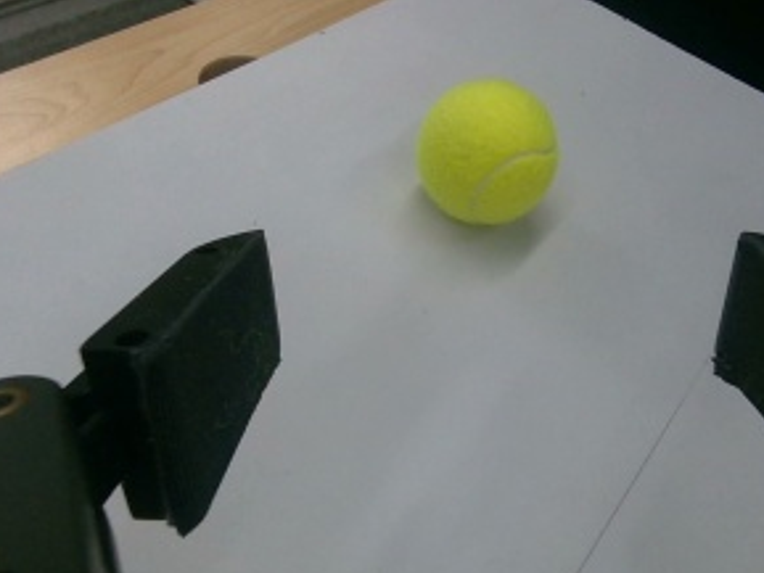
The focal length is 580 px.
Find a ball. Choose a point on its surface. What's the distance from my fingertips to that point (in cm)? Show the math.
Where the fingertips would meet: pixel (487, 289), depth ≈ 10.8 cm
Ball: pixel (490, 151), depth ≈ 24.3 cm
Forward = object depth - fingertip depth = 24.3 - 10.8 = 13.5 cm
Right of the fingertips ≈ 0.7 cm
Down from the fingertips ≈ -6.4 cm
Straight-line distance = √(forward² + right² + down²) = √(13.5² + 0.7² + (-6.4)²) = 15.0 cm
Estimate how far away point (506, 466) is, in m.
0.22
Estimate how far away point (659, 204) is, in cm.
32.3
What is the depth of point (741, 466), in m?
0.24
